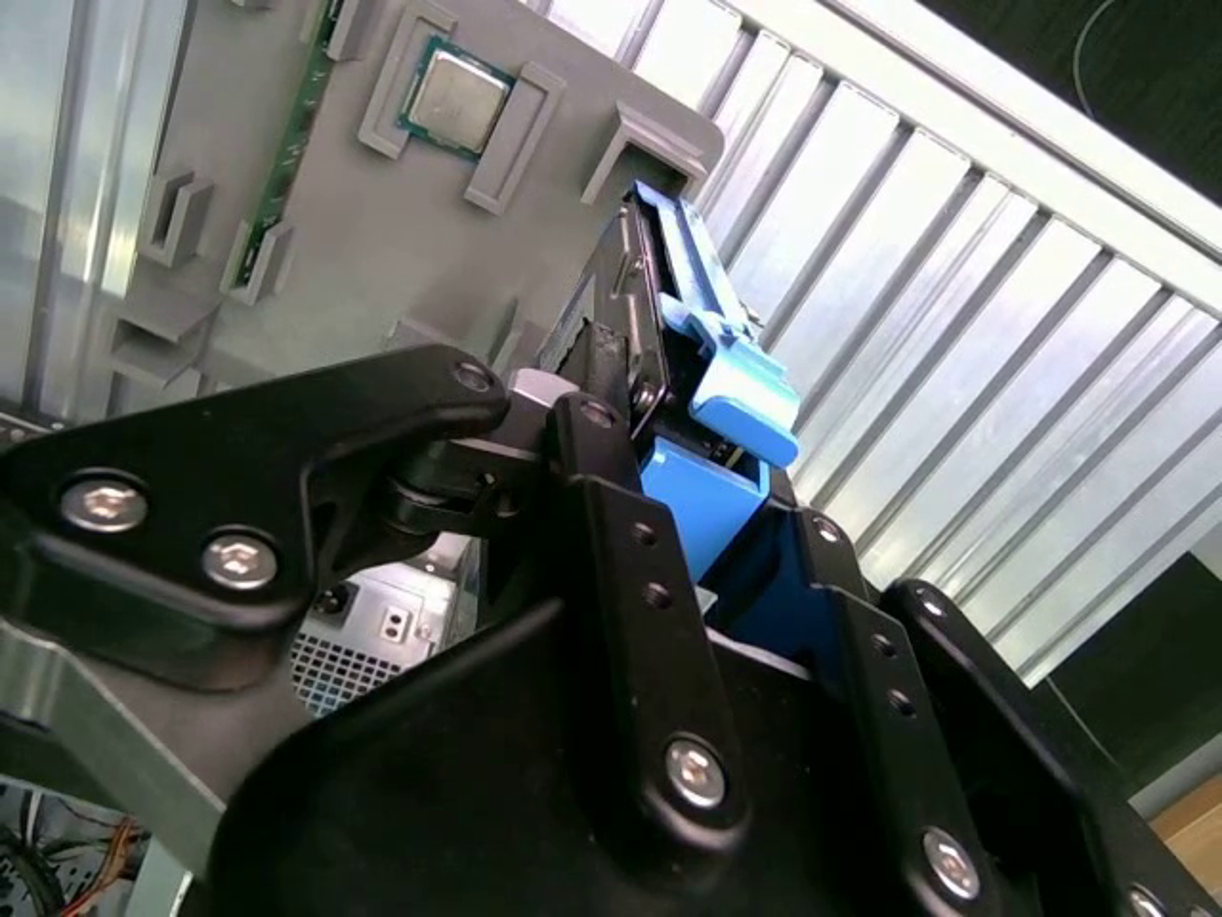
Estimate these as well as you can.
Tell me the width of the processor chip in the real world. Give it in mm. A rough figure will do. about 34 millimeters
